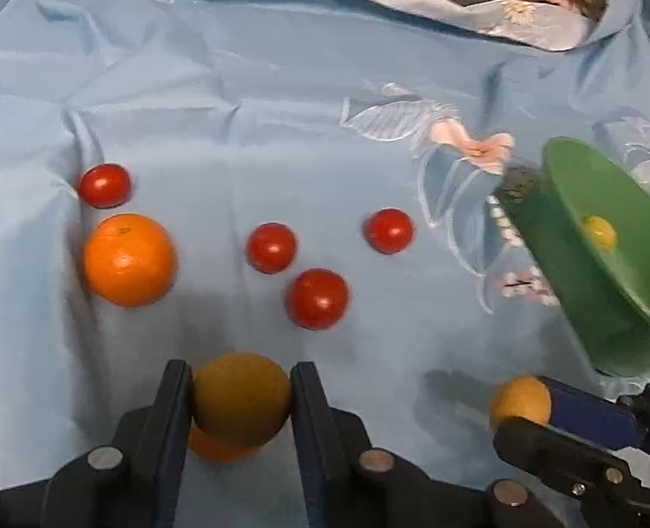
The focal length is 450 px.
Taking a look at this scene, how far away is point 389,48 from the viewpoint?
489mm

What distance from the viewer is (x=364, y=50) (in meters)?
0.463

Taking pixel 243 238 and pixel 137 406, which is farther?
pixel 243 238

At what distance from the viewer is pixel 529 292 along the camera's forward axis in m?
0.266

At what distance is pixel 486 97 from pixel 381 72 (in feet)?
0.450

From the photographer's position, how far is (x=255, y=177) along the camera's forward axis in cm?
28.7

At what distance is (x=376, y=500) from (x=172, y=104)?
0.265 m

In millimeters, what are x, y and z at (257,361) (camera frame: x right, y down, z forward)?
(-17, 25, 113)

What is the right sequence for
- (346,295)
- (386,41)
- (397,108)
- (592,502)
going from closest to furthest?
(592,502) → (346,295) → (397,108) → (386,41)

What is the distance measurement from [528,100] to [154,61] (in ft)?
1.580

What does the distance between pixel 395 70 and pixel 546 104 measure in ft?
0.958

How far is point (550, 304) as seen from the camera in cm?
25.9

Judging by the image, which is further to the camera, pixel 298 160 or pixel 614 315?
pixel 298 160

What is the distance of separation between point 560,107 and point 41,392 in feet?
2.446

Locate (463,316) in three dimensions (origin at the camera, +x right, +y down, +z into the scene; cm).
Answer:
(8.9, 3.2, 27.4)

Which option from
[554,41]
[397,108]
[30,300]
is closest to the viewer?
[30,300]

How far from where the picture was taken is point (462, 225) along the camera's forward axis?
311 mm

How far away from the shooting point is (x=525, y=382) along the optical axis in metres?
0.156

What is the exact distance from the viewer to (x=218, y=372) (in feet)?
0.351

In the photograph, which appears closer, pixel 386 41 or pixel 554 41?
pixel 386 41

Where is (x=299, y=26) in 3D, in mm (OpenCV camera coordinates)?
(-20, -273, 462)

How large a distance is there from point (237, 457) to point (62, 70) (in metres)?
0.318

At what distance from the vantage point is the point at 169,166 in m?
0.268
